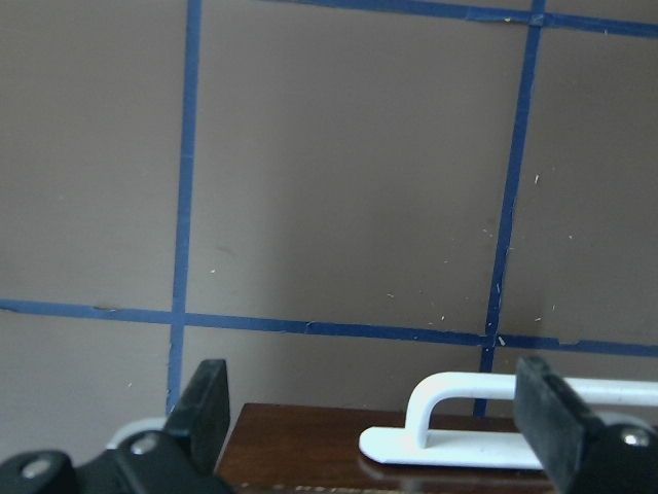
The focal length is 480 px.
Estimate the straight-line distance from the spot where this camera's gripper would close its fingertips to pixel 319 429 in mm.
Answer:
89

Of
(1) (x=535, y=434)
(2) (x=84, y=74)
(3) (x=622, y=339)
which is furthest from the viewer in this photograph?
(3) (x=622, y=339)

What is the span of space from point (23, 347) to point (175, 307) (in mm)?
121

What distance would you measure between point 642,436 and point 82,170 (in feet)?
1.20

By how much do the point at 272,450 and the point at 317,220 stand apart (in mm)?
185

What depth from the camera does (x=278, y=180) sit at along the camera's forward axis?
0.35m

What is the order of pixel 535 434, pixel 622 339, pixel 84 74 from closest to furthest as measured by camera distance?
pixel 535 434 < pixel 84 74 < pixel 622 339

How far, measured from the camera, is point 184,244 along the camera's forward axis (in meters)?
0.36

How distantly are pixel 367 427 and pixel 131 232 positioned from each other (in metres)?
0.23

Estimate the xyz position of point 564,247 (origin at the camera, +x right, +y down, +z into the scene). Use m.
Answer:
(0.173, 0.001, 0.366)

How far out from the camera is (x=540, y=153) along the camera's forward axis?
0.36 metres

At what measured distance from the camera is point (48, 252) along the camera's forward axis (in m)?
0.36

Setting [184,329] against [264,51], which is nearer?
[264,51]

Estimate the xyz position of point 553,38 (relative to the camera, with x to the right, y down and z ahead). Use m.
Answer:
(0.156, -0.149, 0.345)

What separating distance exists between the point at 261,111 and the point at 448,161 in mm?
141

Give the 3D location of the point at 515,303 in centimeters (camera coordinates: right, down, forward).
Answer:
(13.8, 4.4, 37.0)

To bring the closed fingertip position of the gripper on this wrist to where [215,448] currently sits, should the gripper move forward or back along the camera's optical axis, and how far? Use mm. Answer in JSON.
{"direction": "back", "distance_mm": 29}

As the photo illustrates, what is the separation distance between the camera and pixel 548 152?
35.6 centimetres

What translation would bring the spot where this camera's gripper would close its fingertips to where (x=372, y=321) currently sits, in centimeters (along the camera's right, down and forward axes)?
(1.6, 2.0, 21.0)

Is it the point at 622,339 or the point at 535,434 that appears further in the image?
the point at 622,339

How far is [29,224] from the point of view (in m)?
0.35

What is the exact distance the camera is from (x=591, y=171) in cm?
35.9

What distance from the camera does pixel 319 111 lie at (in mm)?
348

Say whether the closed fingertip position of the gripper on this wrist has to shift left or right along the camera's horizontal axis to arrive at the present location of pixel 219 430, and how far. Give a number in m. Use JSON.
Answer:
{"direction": "left", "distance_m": 0.044}

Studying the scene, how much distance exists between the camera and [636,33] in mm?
346

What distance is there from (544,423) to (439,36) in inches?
11.65
